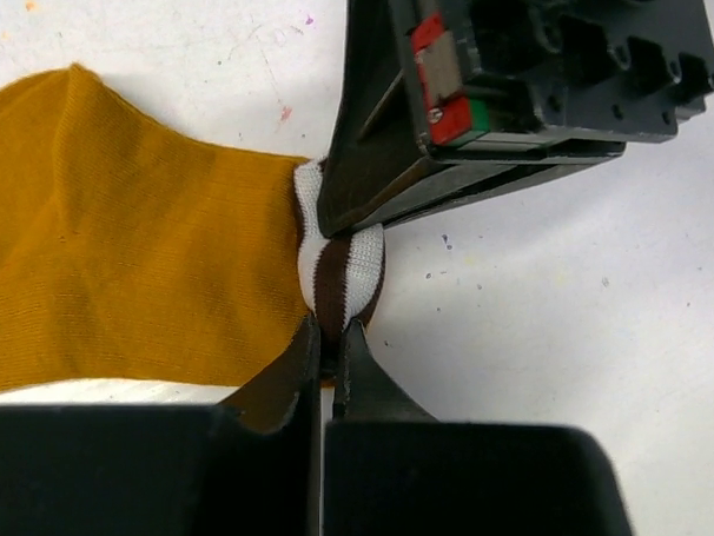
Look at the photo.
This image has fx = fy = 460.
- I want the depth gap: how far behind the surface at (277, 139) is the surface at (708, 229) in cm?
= 4.5
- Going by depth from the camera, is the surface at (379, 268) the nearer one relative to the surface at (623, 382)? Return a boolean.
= true
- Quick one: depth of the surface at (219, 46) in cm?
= 17.4
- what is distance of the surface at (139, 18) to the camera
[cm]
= 16.8
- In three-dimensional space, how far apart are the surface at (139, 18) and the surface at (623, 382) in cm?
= 23.9
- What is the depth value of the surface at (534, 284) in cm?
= 19.0
